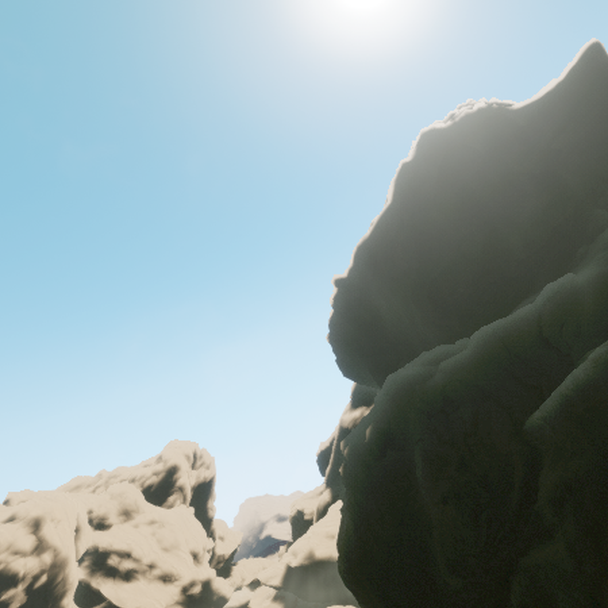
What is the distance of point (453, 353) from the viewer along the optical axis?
31.2 m

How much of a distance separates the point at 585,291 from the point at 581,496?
44.4 feet

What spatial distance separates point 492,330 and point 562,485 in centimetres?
939

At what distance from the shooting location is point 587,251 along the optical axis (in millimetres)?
33944

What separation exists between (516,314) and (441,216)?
17178 millimetres

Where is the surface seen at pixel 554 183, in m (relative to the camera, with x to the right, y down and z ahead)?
(22.79, -11.27, 39.45)

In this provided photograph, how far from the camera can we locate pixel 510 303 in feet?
127

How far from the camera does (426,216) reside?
42201 mm

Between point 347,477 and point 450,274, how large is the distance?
21086 millimetres

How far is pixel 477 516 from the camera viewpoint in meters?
24.1

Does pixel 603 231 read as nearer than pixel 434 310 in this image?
Yes

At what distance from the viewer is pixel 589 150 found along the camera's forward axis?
1578 inches

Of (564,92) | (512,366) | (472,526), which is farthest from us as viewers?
(564,92)

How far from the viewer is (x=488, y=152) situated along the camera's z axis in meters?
40.9

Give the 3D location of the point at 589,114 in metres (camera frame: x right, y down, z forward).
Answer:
(26.50, -17.87, 39.68)

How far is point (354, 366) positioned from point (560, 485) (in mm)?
39266

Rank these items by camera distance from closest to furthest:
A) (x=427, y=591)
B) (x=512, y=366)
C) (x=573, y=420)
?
1. (x=573, y=420)
2. (x=512, y=366)
3. (x=427, y=591)

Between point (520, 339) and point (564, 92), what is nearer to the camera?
point (520, 339)

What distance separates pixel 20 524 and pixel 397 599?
2943 inches

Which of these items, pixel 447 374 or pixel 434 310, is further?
pixel 434 310

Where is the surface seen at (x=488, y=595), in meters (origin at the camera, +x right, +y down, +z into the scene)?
(10.37, 16.27, 26.79)

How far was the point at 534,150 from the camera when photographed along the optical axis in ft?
133

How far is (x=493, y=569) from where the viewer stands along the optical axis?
25.2 meters
